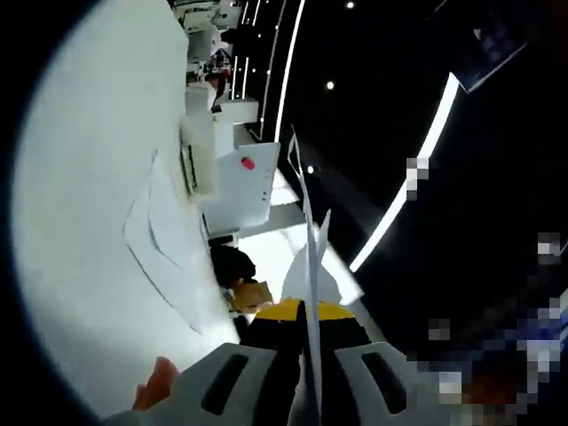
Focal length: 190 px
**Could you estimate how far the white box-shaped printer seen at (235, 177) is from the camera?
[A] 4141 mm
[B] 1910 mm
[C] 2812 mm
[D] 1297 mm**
[D] 1297 mm

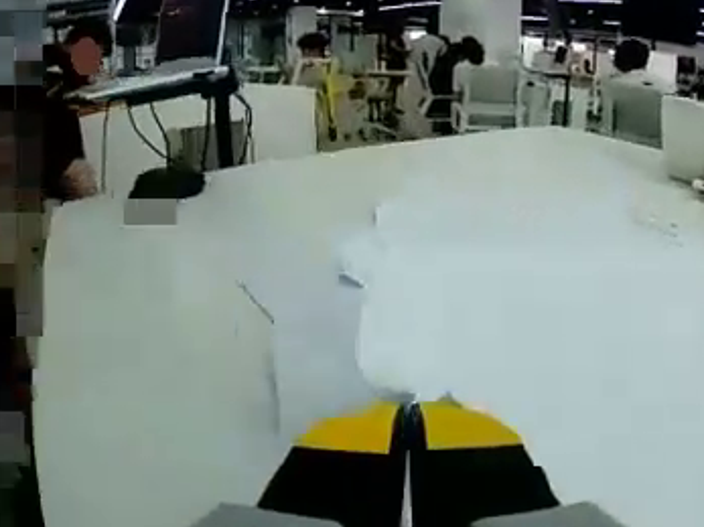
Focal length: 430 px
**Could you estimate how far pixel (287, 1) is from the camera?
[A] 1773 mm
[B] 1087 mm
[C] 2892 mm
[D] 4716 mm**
[D] 4716 mm

